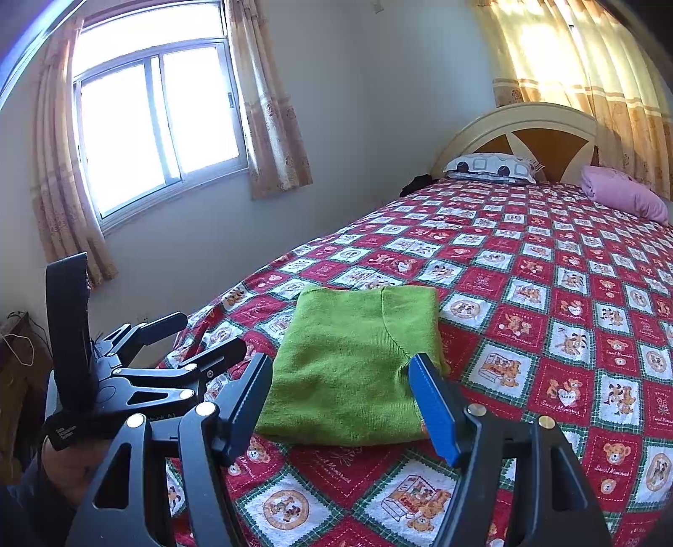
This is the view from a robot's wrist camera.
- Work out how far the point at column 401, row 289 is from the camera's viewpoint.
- 39.1 centimeters
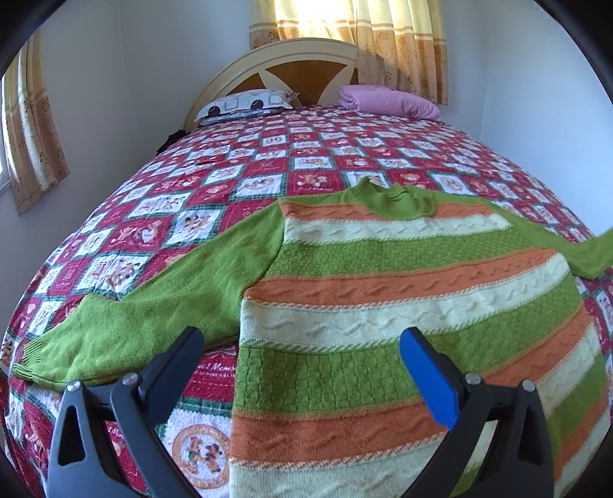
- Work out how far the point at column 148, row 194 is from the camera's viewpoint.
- 45.3 centimeters
